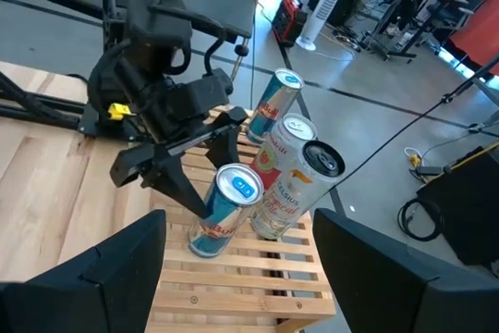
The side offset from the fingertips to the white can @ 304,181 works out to 4in to the right.
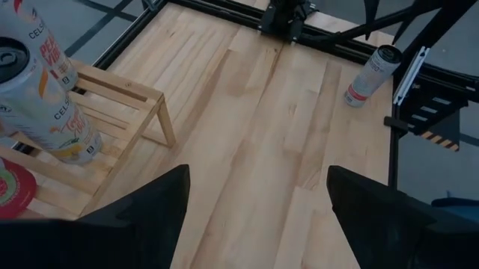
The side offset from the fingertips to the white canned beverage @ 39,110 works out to 8in to the left.
